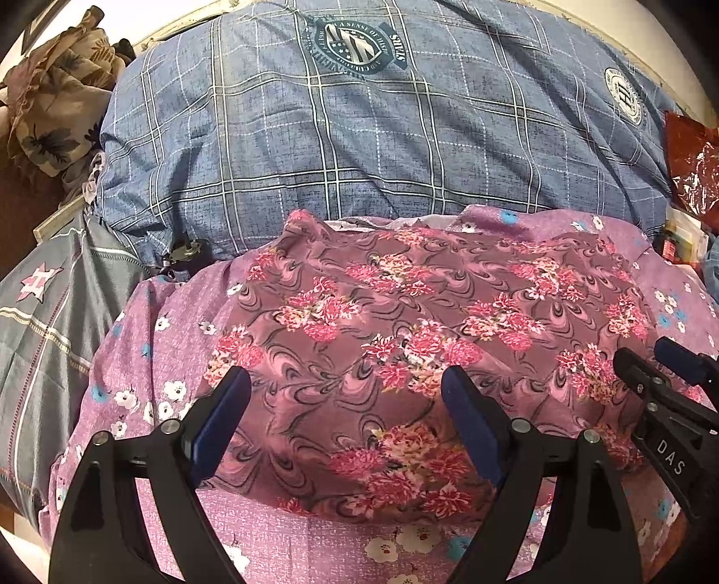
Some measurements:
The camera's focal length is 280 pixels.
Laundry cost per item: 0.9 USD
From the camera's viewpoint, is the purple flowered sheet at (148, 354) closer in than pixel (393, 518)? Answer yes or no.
No
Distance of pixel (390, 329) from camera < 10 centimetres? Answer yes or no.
No
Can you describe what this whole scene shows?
A maroon cloth with pink flowers is spread out on a purple floral sheet. Behind it is a large bundle covered in blue plaid fabric, with other fabrics at the left and a shiny red-brown packet at the right. Black gripper parts with dark blue pads reach in from the bottom and right edges.
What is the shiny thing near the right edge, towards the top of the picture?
It looks like a shiny reddish-brown plastic packet or bag.
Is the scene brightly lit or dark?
Fairly brightly lit
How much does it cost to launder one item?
It costs 0.9 USD per item.
